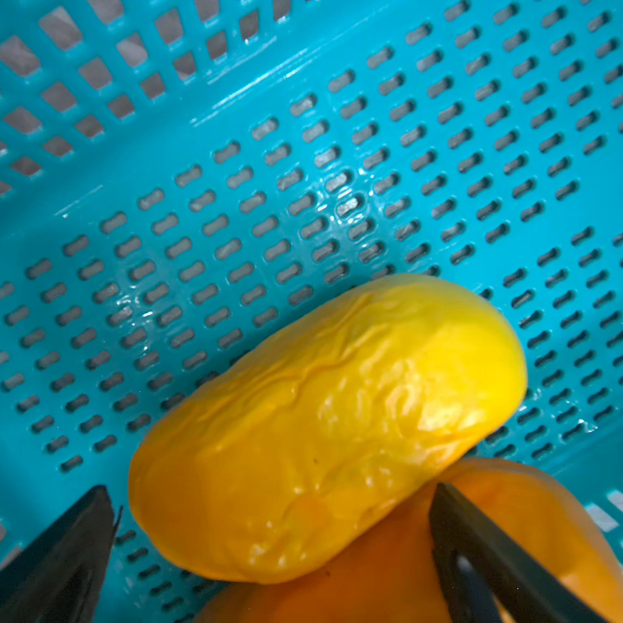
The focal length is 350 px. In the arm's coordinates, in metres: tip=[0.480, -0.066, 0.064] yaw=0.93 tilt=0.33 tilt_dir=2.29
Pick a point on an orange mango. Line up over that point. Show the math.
Orange mango: pixel (394, 582)
Where the gripper would land: (274, 502)
Gap right in the image ~ 0.029 m
Gap up in the image ~ -0.012 m
Image right, in the arm's axes = (cos(yaw), sin(yaw)) = (cos(0.93), sin(0.93)) = (0.598, 0.802)
Image up, in the arm's axes = (-sin(yaw), cos(yaw)) = (-0.802, 0.598)
Move = gap right * image right + gap up * image up = 0.029 * (0.598, 0.802) + (-0.012) * (-0.802, 0.598) = (0.027, 0.016) m
Goal = tip + move = (0.480, -0.066) + (0.027, 0.016) = (0.507, -0.050) m
Length of the move = sqrt(0.027**2 + 0.016**2) = 0.031 m
Lined up to begin with (within 0.02 m)? 0.031 >= 0.02, so no
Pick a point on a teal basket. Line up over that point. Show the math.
Teal basket: pixel (272, 188)
Where the gripper would land: (274, 502)
Gap right in the image ~ 0.002 m
Gap up in the image ~ 0.084 m
Image right, in the arm's axes = (cos(yaw), sin(yaw)) = (cos(0.93), sin(0.93)) = (0.598, 0.802)
Image up, in the arm's axes = (-sin(yaw), cos(yaw)) = (-0.802, 0.598)
Move = gap right * image right + gap up * image up = 0.002 * (0.598, 0.802) + 0.084 * (-0.802, 0.598) = (-0.066, 0.052) m
Goal = tip + move = (0.480, -0.066) + (-0.066, 0.052) = (0.414, -0.014) m
Length of the move = sqrt((-0.066)**2 + 0.052**2) = 0.084 m
Lined up to begin with (within 0.02 m)? 0.084 >= 0.02, so no
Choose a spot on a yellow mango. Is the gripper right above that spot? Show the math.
Yellow mango: pixel (324, 427)
Where the gripper would land: (274, 502)
Gap right in the image ~ 0.012 m
Gap up in the image ~ 0.023 m
Image right, in the arm's axes = (cos(yaw), sin(yaw)) = (cos(0.93), sin(0.93)) = (0.598, 0.802)
Image up, in the arm's axes = (-sin(yaw), cos(yaw)) = (-0.802, 0.598)
Move = gap right * image right + gap up * image up = 0.012 * (0.598, 0.802) + 0.023 * (-0.802, 0.598) = (-0.011, 0.023) m
Goal = tip + move = (0.480, -0.066) + (-0.011, 0.023) = (0.469, -0.043) m
Length of the move = sqrt((-0.011)**2 + 0.023**2) = 0.025 m
Lined up (within 0.02 m)? 0.025 >= 0.02, so no
